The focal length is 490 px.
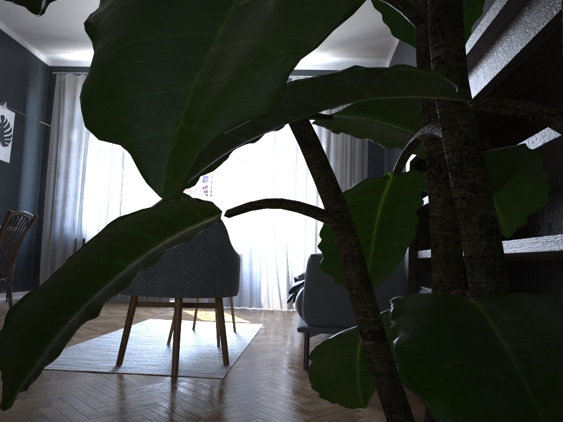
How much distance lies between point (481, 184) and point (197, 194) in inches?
241

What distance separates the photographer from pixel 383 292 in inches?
94.1

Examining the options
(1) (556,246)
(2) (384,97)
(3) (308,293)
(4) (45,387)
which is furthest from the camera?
(3) (308,293)

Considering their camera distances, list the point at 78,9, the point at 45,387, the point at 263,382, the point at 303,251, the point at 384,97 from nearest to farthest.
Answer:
the point at 384,97 < the point at 45,387 < the point at 263,382 < the point at 78,9 < the point at 303,251

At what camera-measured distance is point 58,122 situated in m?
6.00

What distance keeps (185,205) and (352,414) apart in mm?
1672

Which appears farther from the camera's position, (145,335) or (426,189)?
(145,335)

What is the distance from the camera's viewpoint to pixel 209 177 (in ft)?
20.5

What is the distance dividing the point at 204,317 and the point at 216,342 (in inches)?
54.4

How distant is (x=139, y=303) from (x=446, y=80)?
2.45 m

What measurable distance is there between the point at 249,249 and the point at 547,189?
5348 mm

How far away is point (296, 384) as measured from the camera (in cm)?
217

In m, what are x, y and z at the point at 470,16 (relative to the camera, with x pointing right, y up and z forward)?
(0.20, 0.21, 0.51)

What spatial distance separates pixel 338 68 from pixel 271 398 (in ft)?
16.1

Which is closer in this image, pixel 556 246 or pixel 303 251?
pixel 556 246

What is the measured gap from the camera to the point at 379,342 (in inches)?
12.1

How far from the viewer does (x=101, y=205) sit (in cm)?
588

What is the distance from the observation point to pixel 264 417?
169cm

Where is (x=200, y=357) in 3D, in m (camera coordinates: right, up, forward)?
(-0.44, -0.76, 2.66)

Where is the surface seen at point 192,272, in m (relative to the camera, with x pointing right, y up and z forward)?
(-0.42, -0.25, 2.31)

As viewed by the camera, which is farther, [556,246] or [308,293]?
[308,293]

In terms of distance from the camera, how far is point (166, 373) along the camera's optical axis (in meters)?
2.27

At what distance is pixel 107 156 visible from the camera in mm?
5949
